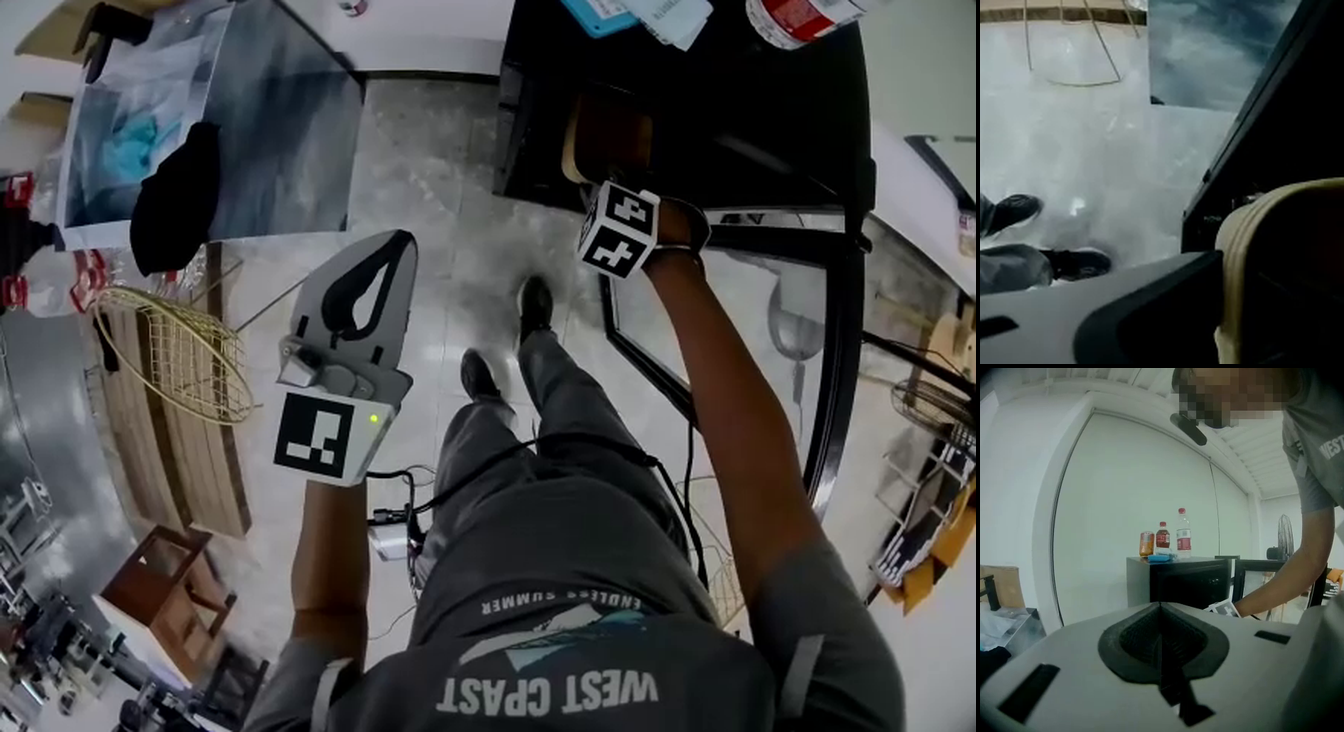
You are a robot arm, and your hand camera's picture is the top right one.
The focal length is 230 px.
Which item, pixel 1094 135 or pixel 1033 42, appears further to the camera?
pixel 1033 42

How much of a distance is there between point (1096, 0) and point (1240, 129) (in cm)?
131.8

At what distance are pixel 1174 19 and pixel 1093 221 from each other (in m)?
0.711

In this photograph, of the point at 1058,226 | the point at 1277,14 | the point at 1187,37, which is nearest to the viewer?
the point at 1277,14

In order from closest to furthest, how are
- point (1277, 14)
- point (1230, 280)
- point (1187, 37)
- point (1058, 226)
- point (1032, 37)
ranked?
1. point (1230, 280)
2. point (1277, 14)
3. point (1187, 37)
4. point (1058, 226)
5. point (1032, 37)

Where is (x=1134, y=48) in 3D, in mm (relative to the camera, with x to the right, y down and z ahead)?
(-164, -647, 1083)

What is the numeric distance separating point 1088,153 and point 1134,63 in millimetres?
485

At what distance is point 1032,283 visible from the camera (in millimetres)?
602

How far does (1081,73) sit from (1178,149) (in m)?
0.584

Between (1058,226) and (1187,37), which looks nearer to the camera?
(1187,37)

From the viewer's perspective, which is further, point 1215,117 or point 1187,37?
point 1215,117

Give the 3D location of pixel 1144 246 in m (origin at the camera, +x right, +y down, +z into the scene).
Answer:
(-0.066, 0.225, 0.848)

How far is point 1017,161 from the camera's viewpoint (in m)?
0.928

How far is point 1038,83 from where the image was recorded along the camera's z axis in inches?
40.51

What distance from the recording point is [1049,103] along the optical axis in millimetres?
999

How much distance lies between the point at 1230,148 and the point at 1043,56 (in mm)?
1220

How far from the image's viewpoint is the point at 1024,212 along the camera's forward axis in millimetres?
836

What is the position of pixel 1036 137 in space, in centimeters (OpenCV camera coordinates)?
(-51.8, -16.5, 95.6)

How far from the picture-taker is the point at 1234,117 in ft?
3.162

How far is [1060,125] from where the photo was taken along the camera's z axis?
970mm

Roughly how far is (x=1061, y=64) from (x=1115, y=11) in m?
0.392

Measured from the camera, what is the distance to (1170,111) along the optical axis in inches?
38.66

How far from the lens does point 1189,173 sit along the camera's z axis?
0.907 meters
